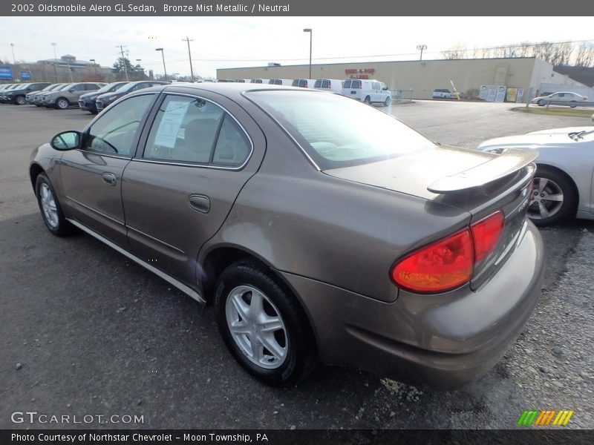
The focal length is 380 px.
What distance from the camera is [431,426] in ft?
6.15

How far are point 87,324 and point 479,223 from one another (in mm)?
2576

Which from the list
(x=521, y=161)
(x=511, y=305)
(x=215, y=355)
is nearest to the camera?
(x=511, y=305)

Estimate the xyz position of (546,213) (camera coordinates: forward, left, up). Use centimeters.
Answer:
(426, -283, 10)

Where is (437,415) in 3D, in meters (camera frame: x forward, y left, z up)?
(1.93, -0.72, -0.99)

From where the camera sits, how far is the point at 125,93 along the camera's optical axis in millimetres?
17297

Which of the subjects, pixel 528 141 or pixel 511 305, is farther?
pixel 528 141

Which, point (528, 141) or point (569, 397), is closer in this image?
point (569, 397)

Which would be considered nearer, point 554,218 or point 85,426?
point 85,426

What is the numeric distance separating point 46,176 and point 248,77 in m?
80.5

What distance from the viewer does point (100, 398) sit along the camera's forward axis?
2.04 metres

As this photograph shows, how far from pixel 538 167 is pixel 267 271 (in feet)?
12.4

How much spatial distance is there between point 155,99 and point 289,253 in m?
1.82

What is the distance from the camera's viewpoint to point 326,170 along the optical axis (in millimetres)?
1872

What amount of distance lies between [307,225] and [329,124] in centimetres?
97

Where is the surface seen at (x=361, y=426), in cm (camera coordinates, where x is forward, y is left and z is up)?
(188, -32, -102)

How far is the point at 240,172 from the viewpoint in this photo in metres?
2.06

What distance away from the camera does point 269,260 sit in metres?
1.82

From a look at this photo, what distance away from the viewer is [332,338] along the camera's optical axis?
173 cm

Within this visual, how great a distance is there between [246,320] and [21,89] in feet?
127

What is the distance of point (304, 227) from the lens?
1706 mm

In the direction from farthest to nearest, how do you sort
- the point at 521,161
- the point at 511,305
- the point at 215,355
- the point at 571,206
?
the point at 571,206 → the point at 215,355 → the point at 521,161 → the point at 511,305

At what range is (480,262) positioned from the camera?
1.62 m
